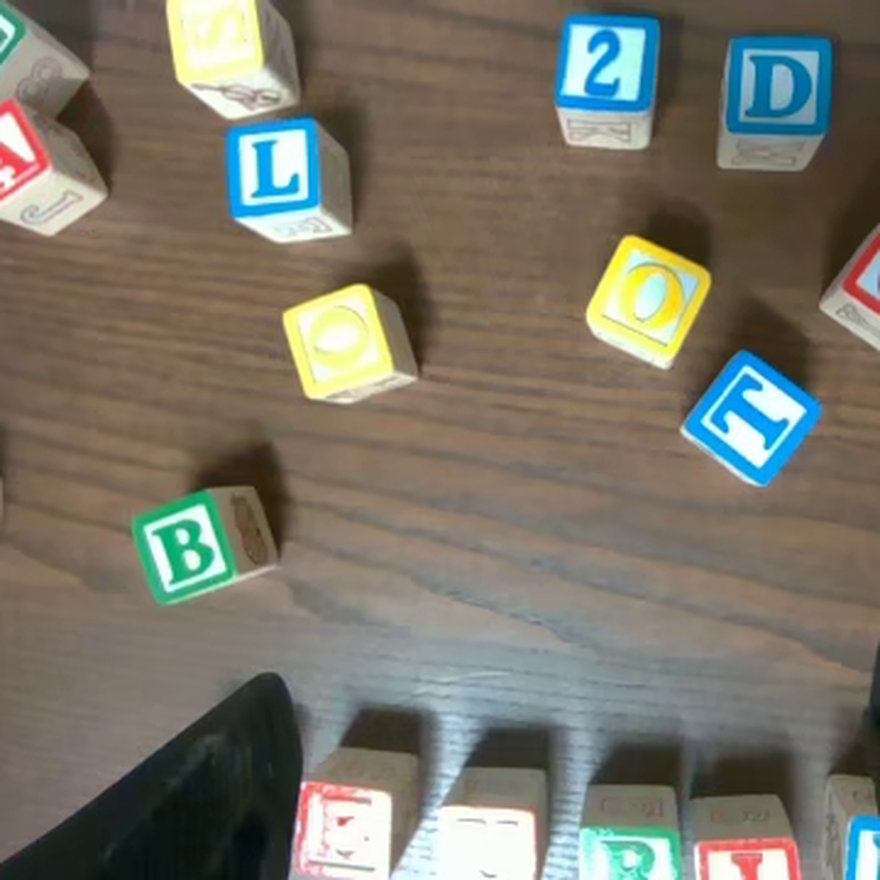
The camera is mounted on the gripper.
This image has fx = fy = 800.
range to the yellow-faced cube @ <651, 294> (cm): 24
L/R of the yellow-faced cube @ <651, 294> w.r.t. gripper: right
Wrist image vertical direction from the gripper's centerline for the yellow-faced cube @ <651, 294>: up
